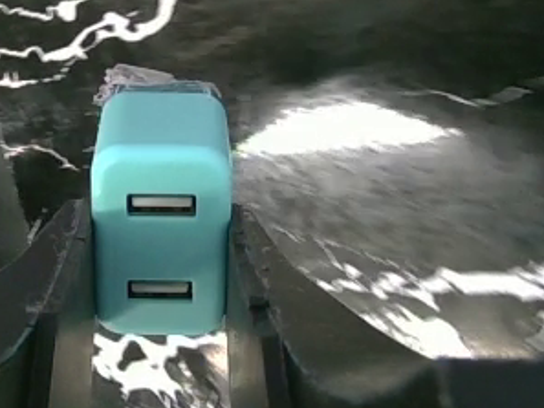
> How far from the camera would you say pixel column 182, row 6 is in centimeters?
Close to 22.2 cm.
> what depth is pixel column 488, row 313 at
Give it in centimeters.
About 23.7 cm from the camera.
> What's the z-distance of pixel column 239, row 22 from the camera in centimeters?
It's roughly 21.9 cm from the lens.
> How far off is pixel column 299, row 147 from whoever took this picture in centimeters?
Roughly 23.1 cm.
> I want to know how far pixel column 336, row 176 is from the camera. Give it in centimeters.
23.2 cm.
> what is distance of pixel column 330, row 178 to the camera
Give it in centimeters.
Estimated at 23.2 cm.
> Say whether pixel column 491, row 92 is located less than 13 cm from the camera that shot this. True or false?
False.
